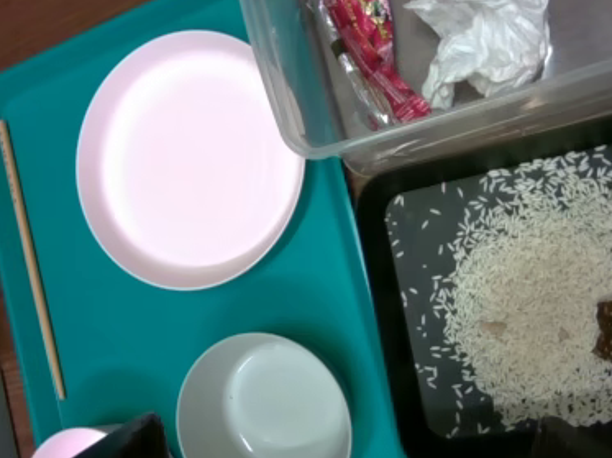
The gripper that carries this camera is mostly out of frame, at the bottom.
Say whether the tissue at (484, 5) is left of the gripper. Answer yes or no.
no

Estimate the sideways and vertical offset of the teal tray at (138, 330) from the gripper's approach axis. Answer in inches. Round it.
left by 6 in, down by 6 in

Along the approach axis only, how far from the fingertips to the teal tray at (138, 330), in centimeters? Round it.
28 cm

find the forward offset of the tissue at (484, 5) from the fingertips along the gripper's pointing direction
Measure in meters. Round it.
0.26 m

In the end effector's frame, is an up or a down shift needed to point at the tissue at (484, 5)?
up

